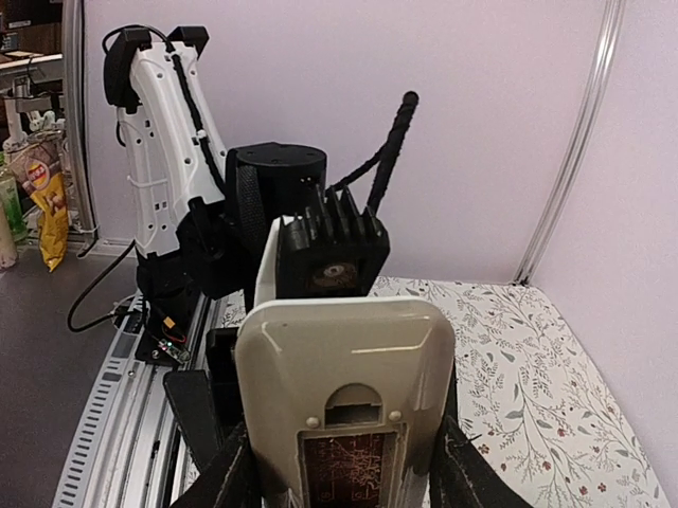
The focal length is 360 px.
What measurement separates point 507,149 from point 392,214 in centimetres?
28.0

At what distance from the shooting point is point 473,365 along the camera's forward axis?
1.817 ft

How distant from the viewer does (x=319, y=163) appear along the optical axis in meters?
0.205

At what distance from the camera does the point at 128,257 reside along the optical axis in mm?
646

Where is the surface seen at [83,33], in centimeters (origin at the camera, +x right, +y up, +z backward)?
(-45.8, 38.8, -44.6)

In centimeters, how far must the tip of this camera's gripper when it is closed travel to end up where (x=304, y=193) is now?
13.9

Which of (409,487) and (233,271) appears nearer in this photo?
(409,487)

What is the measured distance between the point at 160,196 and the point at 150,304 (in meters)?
0.174

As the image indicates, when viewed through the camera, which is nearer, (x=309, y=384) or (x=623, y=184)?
(x=309, y=384)

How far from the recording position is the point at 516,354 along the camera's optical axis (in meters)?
0.588

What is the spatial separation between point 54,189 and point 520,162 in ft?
3.165

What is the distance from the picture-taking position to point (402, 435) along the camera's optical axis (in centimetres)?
7.5

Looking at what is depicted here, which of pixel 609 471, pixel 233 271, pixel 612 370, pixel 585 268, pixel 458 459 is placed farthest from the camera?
pixel 585 268

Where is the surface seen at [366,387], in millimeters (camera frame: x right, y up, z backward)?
(5, -28, -71)

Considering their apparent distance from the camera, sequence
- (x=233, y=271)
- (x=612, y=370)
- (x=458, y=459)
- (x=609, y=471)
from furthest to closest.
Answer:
(x=612, y=370), (x=609, y=471), (x=233, y=271), (x=458, y=459)

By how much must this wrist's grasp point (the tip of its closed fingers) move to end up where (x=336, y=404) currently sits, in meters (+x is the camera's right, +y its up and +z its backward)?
(-0.002, 0.020, 0.022)

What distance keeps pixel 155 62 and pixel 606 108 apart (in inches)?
31.48

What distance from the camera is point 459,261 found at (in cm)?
81.3

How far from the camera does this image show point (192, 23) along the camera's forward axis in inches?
19.07

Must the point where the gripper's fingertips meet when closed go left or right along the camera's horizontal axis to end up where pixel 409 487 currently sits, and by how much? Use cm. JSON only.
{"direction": "right", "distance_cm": 1.7}

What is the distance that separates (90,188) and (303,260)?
28.52 inches

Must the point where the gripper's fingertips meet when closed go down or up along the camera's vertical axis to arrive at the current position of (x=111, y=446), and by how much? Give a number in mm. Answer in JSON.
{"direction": "down", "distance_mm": 183}

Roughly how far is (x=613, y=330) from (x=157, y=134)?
2.567 feet

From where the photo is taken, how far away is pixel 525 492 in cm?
35.8

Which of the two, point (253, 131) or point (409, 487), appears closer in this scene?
point (409, 487)

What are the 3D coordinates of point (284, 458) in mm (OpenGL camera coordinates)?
(-13, -48, -74)

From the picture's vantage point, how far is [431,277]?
2.725 feet
